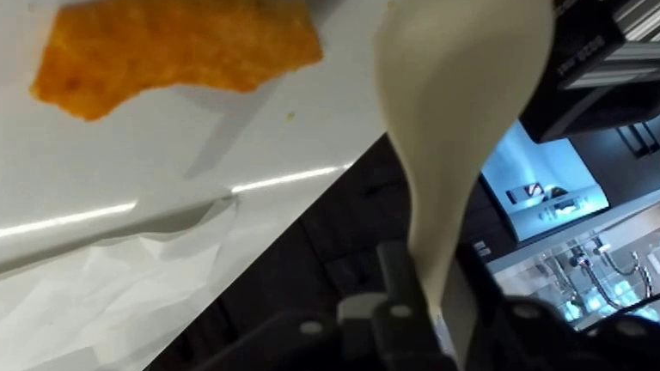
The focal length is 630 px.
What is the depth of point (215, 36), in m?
0.121
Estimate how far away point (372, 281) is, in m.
1.522
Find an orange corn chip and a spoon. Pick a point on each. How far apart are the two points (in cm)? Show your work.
Orange corn chip: pixel (199, 33), depth ≈ 11.8 cm
Spoon: pixel (463, 39), depth ≈ 13.7 cm
Gap in the image plane ≈ 5.4 cm
Depth gap = 13.7 - 11.8 = 1.9 cm
Total distance = sqrt(gap in the image plane^2 + depth gap^2) = sqrt(5.4^2 + 1.9^2) = 5.7 cm
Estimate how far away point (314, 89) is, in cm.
16.8
